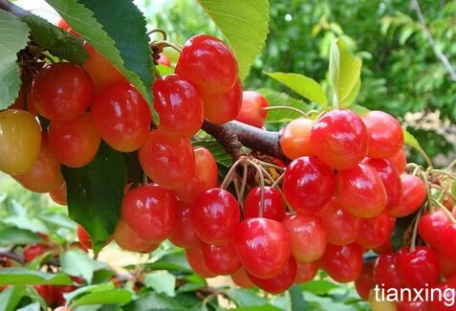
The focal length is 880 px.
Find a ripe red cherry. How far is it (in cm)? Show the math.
Position in the image: (121, 117)
Edges: (110, 84), (134, 150)
Apparent size = sqrt((134 - 110)^2 + (150 - 84)^2) = 70 px
Physical size: about 2.4 cm
Distance from the camera = focal length * physical size / apparent size = 880 * 2.4 / 70 = 30.2 cm
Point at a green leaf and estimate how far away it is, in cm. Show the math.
Position in the image: (97, 193)
Edges: (94, 251), (102, 142)
Apparent size = sqrt((102 - 94)^2 + (251 - 142)^2) = 109 px
Physical size: about 4.1 cm
Distance from the camera = focal length * physical size / apparent size = 880 * 4.1 / 109 = 33.1 cm
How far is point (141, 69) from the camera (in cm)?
28.1
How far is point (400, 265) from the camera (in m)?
0.41
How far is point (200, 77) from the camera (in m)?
0.30
